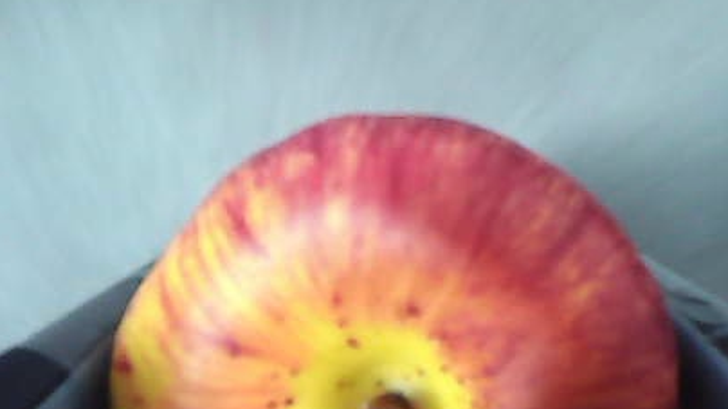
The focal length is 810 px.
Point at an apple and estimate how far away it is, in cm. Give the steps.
Pixel: (395, 303)
Opposite edges: (118, 333), (673, 333)
Apparent size = 673 - 118 = 555 px
True size ≈ 6.2 cm
Depth = focal length · true size / apparent size = 810 · 6.2 / 555 = 9.0 cm
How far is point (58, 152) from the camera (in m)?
0.22
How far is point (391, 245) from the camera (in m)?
0.08
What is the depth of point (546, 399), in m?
0.08
